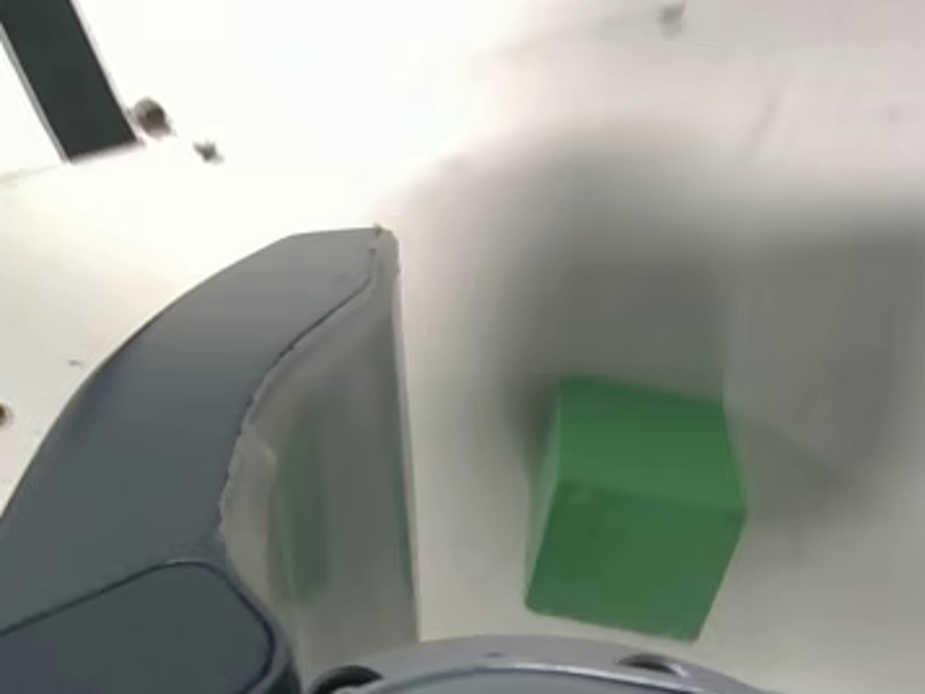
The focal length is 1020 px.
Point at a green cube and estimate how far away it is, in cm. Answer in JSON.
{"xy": [641, 511], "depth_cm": 20.5}
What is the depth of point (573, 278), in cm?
22.5
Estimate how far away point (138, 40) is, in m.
0.212
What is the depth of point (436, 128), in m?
0.212
